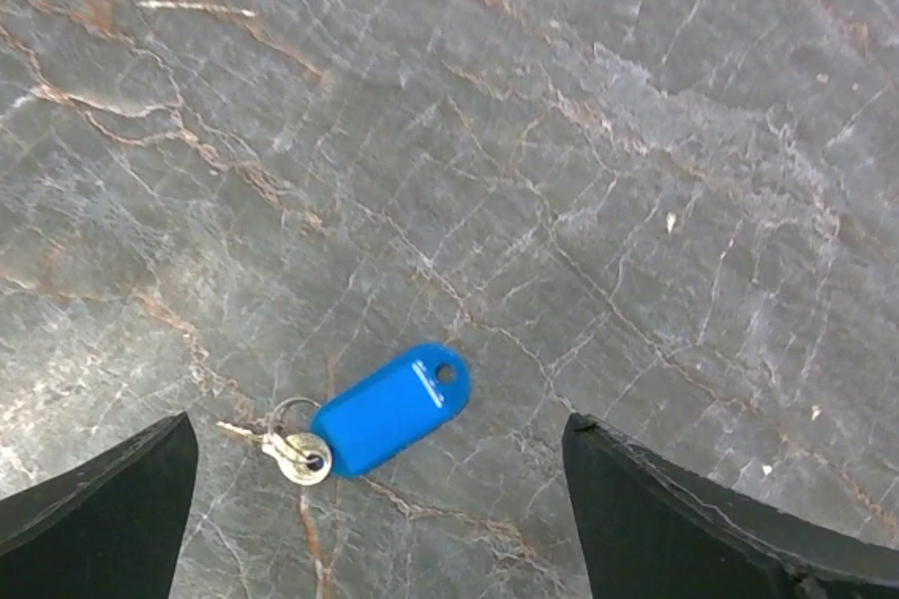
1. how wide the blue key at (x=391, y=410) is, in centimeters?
2.2 cm
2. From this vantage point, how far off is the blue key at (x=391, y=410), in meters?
0.186 m
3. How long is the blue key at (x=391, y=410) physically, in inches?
1.7 in
